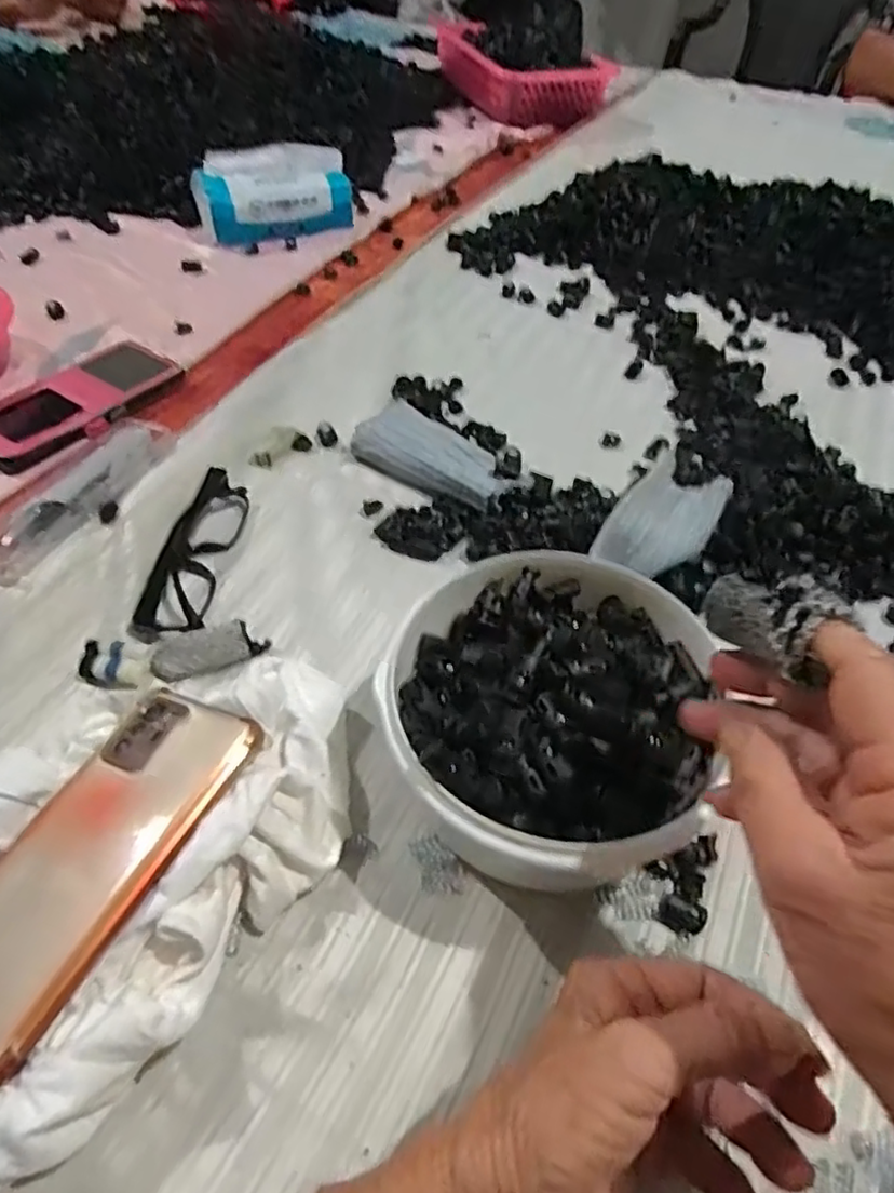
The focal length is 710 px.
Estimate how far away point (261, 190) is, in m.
0.729
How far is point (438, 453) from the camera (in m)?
0.492
